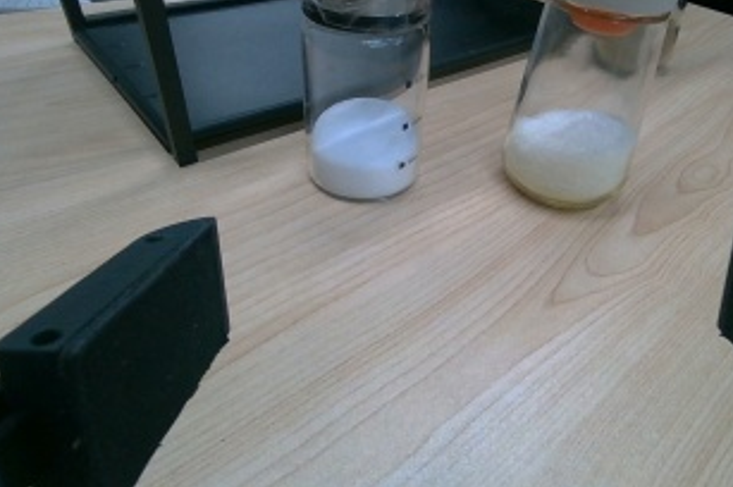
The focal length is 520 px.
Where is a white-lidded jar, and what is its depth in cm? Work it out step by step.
Position in the image: (593, 70)
Edge pixels: (536, 31), (662, 71)
Size in the image = sqrt((662 - 536)**2 + (71 - 31)**2) = 132 px
Actual size ~ 6.2 cm
Distance from the camera = focal length * actual size / size in the image = 520 * 6.2 / 132 = 24.4 cm
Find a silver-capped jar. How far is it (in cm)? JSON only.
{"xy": [366, 60], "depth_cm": 22.0}
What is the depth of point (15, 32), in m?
0.394
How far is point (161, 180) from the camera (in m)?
0.258
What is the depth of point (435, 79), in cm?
38.7
